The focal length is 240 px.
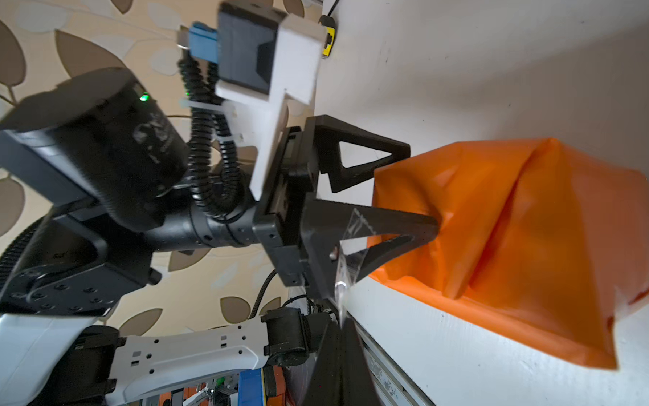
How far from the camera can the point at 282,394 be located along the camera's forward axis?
0.76 metres

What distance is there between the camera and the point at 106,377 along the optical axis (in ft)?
1.09

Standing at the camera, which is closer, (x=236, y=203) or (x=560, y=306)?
(x=560, y=306)

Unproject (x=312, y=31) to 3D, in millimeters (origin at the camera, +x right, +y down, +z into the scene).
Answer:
(-5, -68, 102)

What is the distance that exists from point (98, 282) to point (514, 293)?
24.8 centimetres

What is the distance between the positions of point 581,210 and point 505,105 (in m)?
0.18

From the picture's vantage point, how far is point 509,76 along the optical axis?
21.5cm

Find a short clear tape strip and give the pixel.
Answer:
(352, 241)

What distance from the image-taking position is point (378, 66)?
398 millimetres

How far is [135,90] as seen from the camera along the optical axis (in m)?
0.14

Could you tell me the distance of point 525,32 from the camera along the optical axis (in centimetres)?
20.4

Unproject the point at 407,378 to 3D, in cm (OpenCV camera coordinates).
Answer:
(11.5, 22.3, 33.4)

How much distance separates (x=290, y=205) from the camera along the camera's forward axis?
15.4 centimetres

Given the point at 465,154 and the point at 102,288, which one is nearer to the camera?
the point at 465,154

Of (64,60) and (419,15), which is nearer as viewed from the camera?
(419,15)

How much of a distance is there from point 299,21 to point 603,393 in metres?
0.29

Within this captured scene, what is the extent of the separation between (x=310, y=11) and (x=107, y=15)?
0.48 m

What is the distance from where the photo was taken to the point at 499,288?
0.337ft
